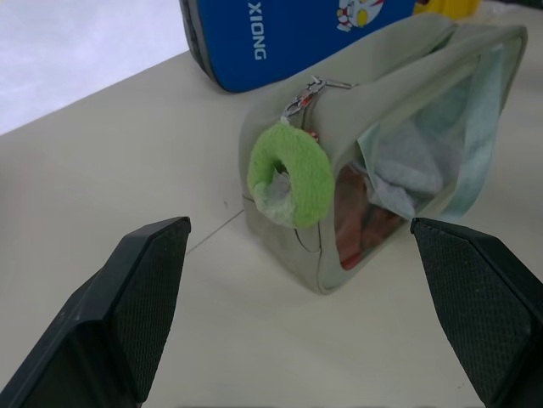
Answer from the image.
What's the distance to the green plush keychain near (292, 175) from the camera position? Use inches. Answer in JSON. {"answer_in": 7}
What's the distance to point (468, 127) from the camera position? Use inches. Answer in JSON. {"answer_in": 11}
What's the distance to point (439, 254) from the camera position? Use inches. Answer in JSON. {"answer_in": 3}
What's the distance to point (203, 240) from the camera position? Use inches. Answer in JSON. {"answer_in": 13}
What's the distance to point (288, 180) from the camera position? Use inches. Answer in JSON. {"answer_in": 8}
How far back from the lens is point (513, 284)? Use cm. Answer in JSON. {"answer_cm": 6}
